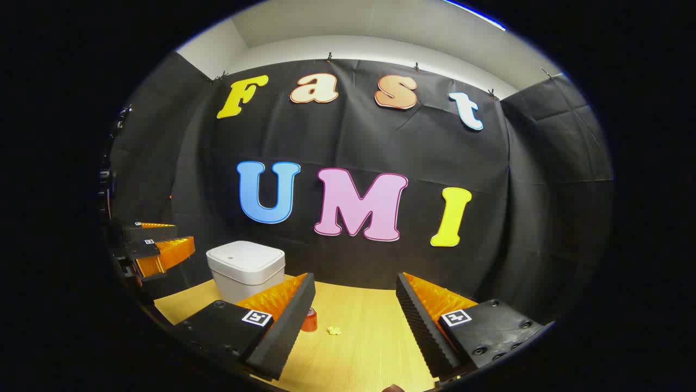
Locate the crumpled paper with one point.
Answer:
(334,330)

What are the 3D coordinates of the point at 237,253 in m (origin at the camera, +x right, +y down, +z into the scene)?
(-0.372, 0.200, 0.469)

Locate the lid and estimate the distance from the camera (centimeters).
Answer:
(246, 257), 45.9 centimeters

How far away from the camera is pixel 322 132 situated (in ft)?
2.471

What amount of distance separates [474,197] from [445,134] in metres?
0.383

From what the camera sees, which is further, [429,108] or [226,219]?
[226,219]

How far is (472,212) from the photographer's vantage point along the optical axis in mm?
723

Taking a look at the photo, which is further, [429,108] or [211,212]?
[211,212]

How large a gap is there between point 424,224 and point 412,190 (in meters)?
0.189

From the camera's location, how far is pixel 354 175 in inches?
29.77

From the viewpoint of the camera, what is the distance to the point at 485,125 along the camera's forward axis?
2.186 ft

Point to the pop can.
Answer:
(310, 319)

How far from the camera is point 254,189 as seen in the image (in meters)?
0.787

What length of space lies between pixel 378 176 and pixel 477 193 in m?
0.527

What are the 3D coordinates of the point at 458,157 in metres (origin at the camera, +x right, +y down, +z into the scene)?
(0.530, -0.239, 0.708)

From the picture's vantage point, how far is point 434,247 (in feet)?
2.482

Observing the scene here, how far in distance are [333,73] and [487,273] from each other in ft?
5.342

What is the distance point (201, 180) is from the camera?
0.794 metres

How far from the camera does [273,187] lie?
2.556 ft
